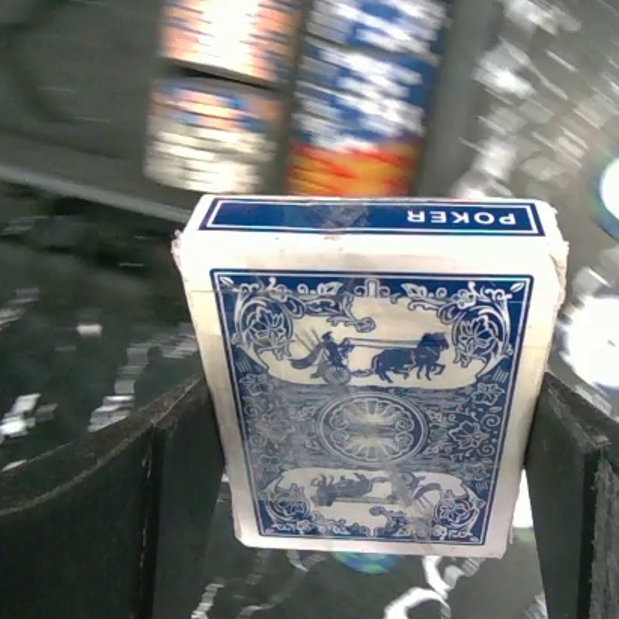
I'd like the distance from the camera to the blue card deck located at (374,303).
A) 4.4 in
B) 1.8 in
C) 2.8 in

A

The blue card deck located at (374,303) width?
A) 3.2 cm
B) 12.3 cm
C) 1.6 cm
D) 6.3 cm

D

